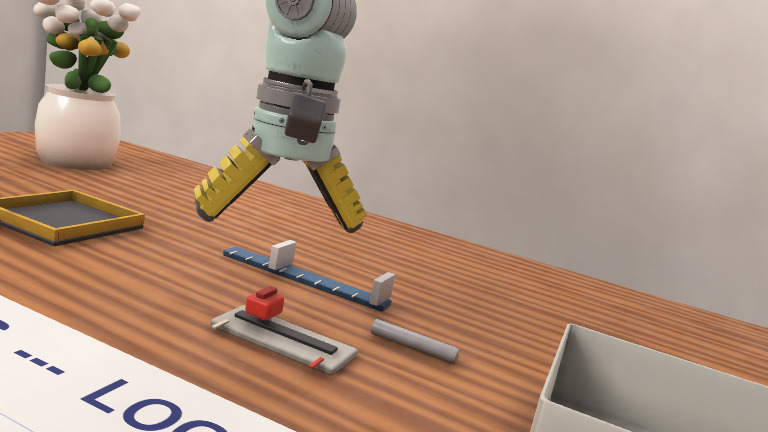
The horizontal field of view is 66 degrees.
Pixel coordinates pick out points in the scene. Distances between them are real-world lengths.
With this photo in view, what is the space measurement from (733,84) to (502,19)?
1.761 ft

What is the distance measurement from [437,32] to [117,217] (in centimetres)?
101.7

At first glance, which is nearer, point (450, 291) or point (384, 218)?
point (450, 291)

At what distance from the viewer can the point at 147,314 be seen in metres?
0.542

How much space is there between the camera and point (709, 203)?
4.388 ft

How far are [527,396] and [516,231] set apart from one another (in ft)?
3.349

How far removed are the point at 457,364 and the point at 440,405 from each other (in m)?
0.083

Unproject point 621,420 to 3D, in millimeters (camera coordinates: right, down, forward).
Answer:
(203, 175, 506)

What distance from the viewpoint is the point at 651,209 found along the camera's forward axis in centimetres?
138.7

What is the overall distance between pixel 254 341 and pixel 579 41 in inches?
46.12

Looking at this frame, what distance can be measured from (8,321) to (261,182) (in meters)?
0.720

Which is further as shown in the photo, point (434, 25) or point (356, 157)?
point (356, 157)

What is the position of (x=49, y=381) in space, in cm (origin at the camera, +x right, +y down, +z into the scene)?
(-23.3, 11.5, 41.3)

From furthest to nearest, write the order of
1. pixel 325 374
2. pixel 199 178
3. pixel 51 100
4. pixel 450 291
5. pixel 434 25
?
pixel 434 25, pixel 199 178, pixel 51 100, pixel 450 291, pixel 325 374

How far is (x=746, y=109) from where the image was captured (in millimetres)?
1285

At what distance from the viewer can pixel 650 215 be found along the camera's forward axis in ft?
4.558

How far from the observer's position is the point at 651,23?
1.334 metres

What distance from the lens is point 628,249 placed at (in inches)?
55.86

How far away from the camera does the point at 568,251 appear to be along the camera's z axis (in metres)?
1.475

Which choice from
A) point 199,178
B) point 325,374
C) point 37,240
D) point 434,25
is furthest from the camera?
point 434,25

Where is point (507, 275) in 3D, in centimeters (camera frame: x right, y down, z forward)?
(18.4, 8.9, 88.2)

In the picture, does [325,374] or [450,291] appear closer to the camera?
[325,374]

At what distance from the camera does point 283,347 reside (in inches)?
20.23
